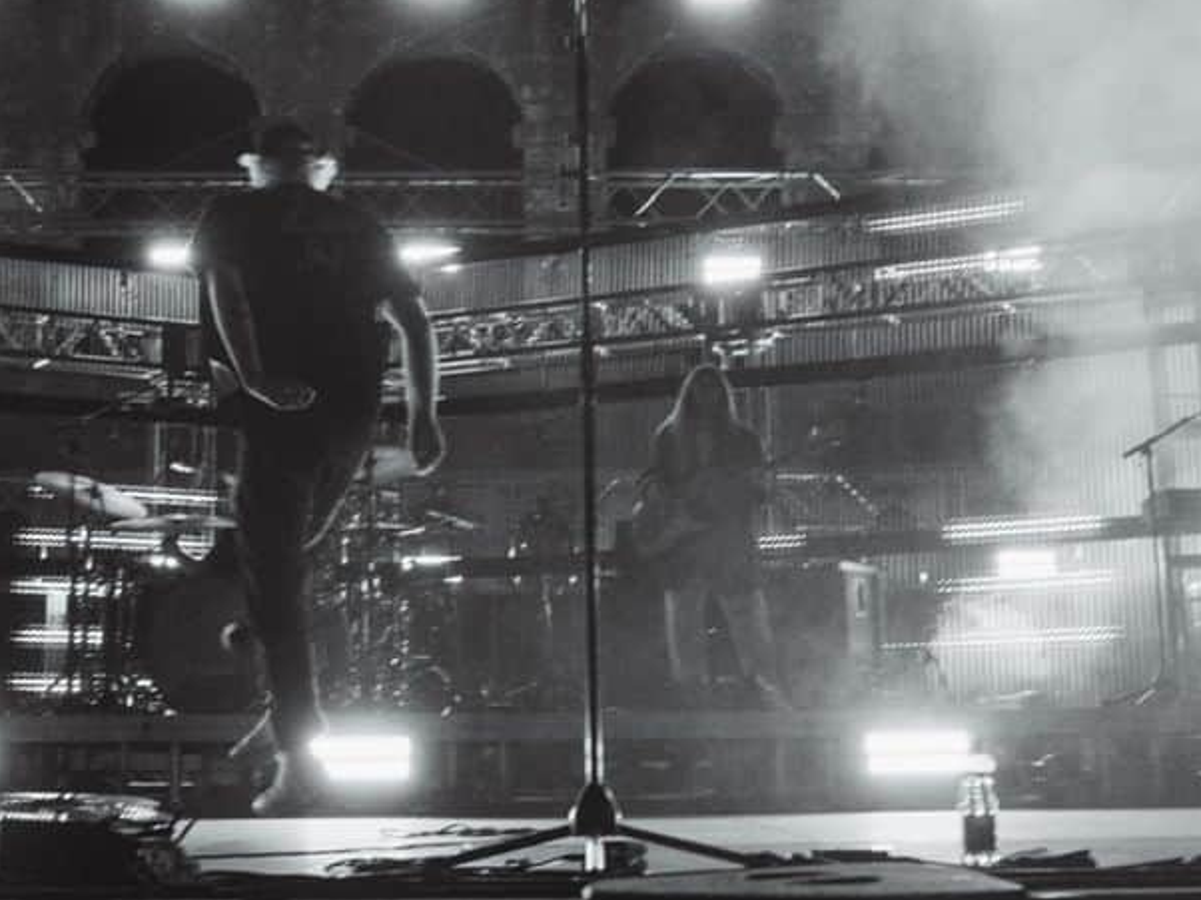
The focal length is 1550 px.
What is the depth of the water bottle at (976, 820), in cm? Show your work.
Opposite edges: (977, 773), (979, 866)
True size: about 19.3 cm
Size in pixels = sqrt((979 - 977)^2 + (866 - 773)^2) = 93 px
Depth = focal length * true size / size in pixels = 1550 * 19.3 / 93 = 321.7 cm
